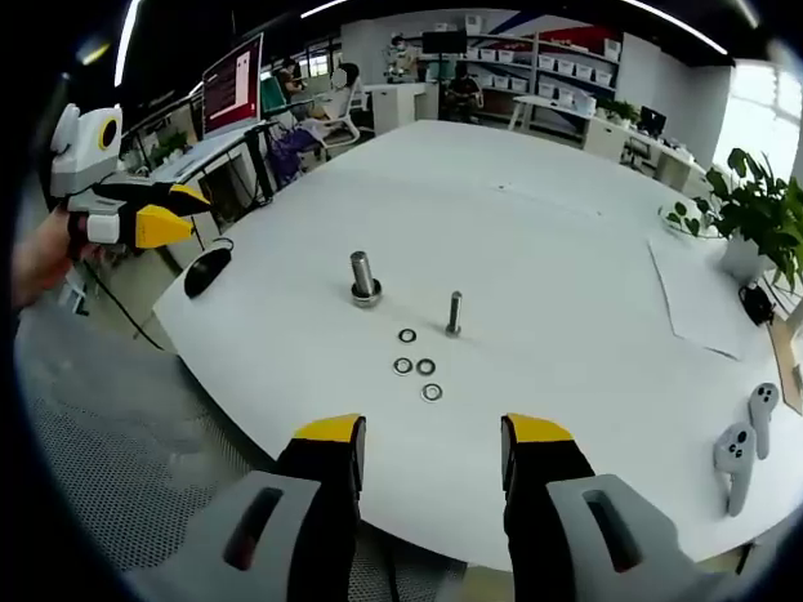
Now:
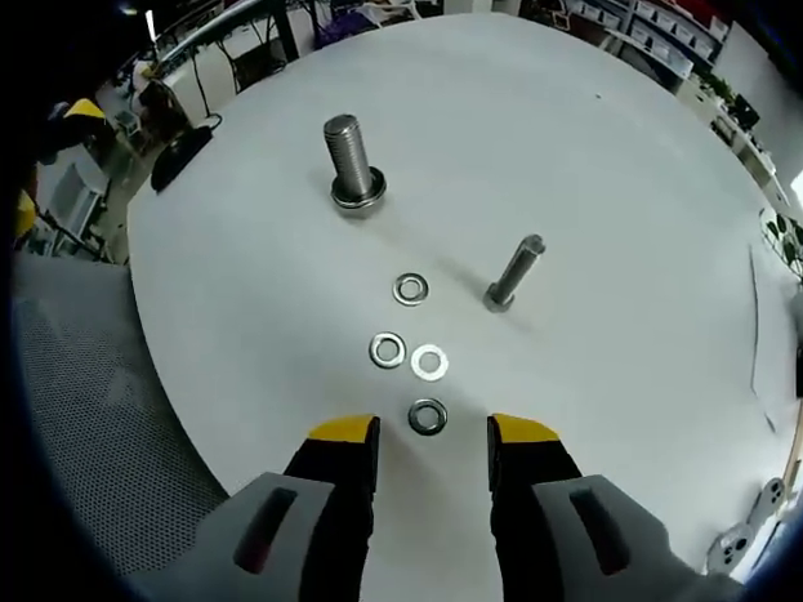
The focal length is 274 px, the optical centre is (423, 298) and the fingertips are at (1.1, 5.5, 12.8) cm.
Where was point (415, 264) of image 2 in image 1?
[407, 324]
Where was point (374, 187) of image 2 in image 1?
[375, 289]
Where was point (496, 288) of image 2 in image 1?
[449, 323]
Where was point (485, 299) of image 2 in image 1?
[445, 333]
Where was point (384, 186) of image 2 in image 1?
[380, 287]
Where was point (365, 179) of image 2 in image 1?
[371, 285]
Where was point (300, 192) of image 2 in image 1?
[327, 296]
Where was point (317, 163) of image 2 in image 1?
[331, 278]
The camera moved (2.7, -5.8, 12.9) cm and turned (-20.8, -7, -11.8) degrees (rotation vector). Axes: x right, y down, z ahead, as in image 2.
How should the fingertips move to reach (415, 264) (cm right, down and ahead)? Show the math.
In image 1: (407, 324)
Lens distortion: small
Corrected for the turn = (407, 324) rotated by (20.8, 7, 11.8) degrees = (446, 223)
Parallax in y = 223 - 264 = -41 px
Pixels from centre = 223 - 298 = -75 px
Depth = (focal length · move down - pixels from centre · move ahead) / parallax = (274 · (-5.8) - (-75) · 12.9) / (-41) = (-1589.2 - (-967.5)) / (-41) = -621.7 / (-41) = 15.2 cm
Right of the camera = (x - centre x) · depth / focal length = (415 - 423) · 15.2 / 274 = -0.4 cm
Down from the camera = (y - centre y) · depth / focal length = (264 - 298) · 15.2 / 274 = -1.9 cm
Offset = (right, down, depth) - fingertips = (-0.4, -1.9, 15.2) - (1.1, 5.5, 12.8) = (-1.5, -7.4, 2.4) cm
Would closing now pinch that exact spot? no
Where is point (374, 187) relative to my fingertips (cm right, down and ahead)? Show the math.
In image 1: (375, 289)
Lens distortion: small
Corrected for the turn = (375, 289) rotated by (20.8, 7, 11.8) degrees = (420, 178)
Parallax in x = 420 - 374 = 46 px
Pixels from centre = 420 - 423 = -3 px
Depth = (focal length · move right - pixels from centre · move ahead) / parallax = (274 · 2.7 - (-3) · 12.9) / 46 = (739.8 - (-38.7)) / 46 = 778.5 / 46 = 16.9 cm
Right of the camera ≈ -3.2 cm
Down from the camera ≈ -7.4 cm
Offset = (right, down, depth) - fingertips = (-3.2, -7.4, 16.9) - (1.1, 5.5, 12.8) = (-4.3, -12.9, 4.1) cm
Would closing now pinch that exact spot? no
